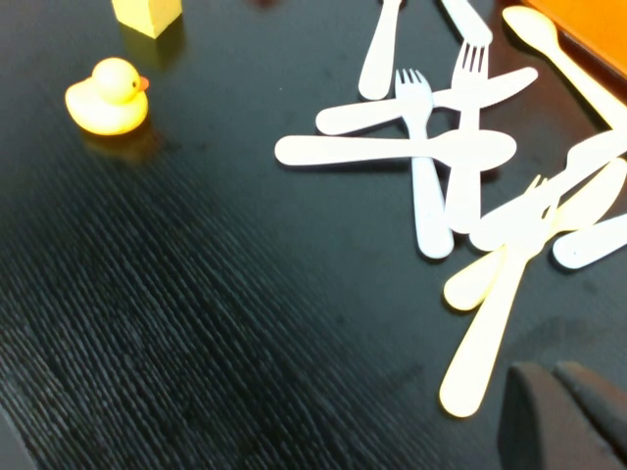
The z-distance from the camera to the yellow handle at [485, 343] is 332 mm.
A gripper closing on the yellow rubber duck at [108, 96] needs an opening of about 50 mm.
